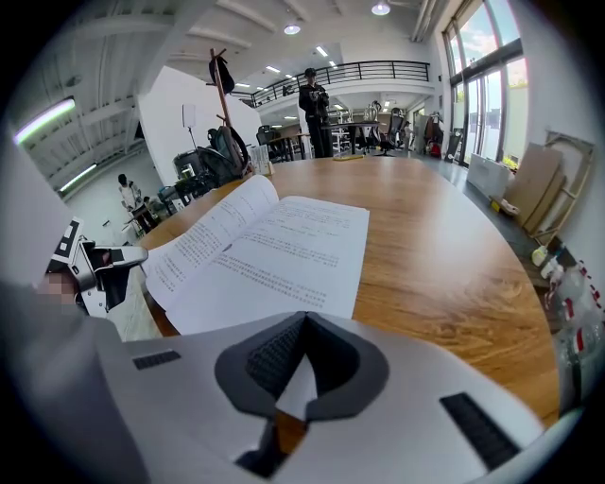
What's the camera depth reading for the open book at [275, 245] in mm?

It's about 190 mm away.

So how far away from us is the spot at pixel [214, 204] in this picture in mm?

Somewhere near 430 mm.

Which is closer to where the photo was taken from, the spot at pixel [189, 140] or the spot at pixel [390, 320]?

It looks like the spot at pixel [390, 320] is nearer.

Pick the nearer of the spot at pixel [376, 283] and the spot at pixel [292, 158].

The spot at pixel [376, 283], it seems.

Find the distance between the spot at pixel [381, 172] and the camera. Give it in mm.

Looks like 421 mm.

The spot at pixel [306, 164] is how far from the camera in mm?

It's about 713 mm away.

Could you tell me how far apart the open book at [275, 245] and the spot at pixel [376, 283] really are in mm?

About 131 mm.

